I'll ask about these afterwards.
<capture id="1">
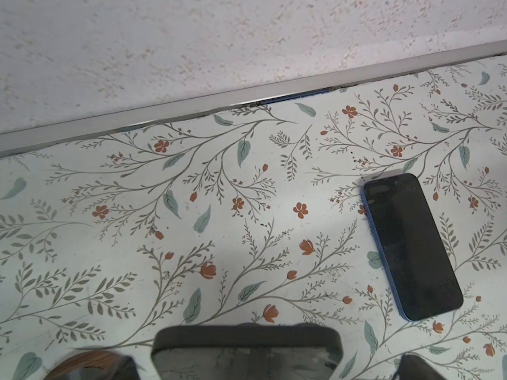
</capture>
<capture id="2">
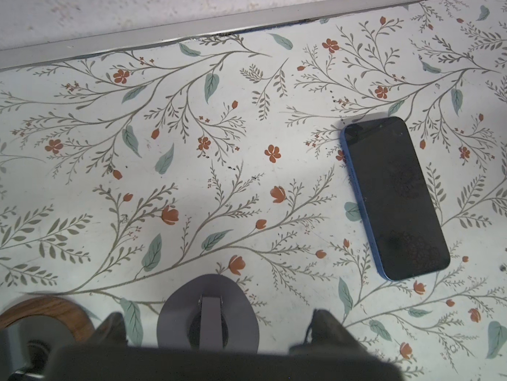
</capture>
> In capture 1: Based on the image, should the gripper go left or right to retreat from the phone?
Left.
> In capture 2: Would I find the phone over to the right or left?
Right.
